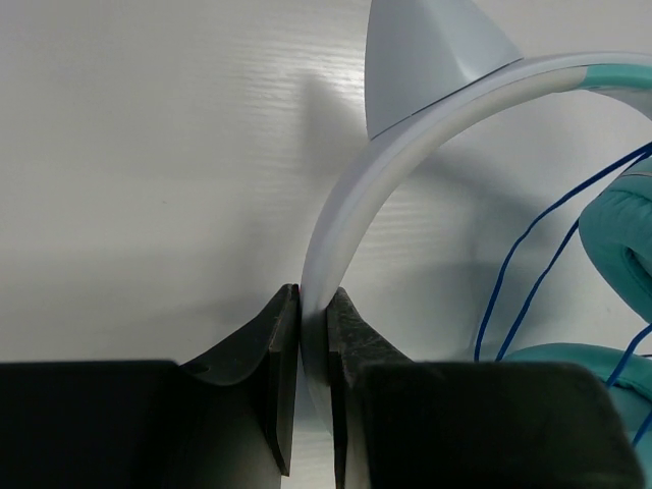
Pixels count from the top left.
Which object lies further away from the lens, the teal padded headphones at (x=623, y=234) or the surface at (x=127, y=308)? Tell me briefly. Looks like the surface at (x=127, y=308).
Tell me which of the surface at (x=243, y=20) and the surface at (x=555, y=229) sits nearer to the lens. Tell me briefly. The surface at (x=243, y=20) is nearer the lens.
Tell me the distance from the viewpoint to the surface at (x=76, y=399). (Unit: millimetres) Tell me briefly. Maybe 32mm.
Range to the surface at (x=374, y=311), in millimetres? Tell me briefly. I'd say 201mm.
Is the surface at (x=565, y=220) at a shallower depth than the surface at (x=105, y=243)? No
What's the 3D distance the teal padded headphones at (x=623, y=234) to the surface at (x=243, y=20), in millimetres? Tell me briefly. approx 166mm
